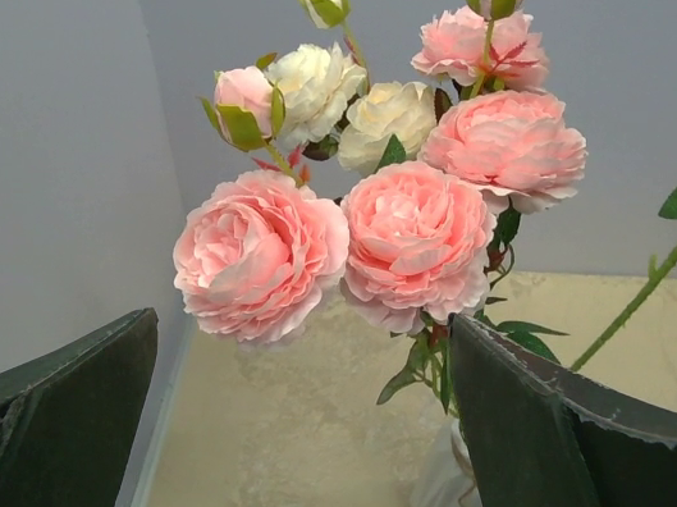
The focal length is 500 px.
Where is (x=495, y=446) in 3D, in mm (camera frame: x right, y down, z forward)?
(34, 42, 109)

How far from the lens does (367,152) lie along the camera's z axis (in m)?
0.270

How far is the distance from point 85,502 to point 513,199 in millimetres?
205

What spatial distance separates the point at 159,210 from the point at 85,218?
0.199 m

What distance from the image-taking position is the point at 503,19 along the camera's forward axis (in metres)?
0.239

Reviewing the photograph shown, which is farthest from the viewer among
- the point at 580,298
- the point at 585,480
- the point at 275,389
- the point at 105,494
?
the point at 580,298

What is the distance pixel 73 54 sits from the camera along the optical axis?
44.0 centimetres

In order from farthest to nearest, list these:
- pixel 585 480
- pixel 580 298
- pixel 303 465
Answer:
pixel 580 298
pixel 303 465
pixel 585 480

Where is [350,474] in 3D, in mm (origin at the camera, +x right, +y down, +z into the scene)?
(14, 274, 626)

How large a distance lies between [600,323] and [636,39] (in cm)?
42.5

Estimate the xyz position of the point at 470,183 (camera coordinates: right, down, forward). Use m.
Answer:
(0.056, -0.030, 0.214)

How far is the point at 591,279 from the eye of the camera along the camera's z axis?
859 millimetres

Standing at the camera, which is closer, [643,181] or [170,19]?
[170,19]

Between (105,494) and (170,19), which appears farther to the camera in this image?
(170,19)

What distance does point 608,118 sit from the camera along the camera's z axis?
663 millimetres

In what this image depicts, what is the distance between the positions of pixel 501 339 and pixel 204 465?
60.3 centimetres

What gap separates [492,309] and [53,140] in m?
0.656

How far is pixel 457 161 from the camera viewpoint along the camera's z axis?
0.774 ft

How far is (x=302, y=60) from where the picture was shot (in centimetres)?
27.1

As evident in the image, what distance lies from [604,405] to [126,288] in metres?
0.588

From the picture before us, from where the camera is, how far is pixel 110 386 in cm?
11.4

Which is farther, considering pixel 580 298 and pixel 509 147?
pixel 580 298

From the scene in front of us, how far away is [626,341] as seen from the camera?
77.5 cm
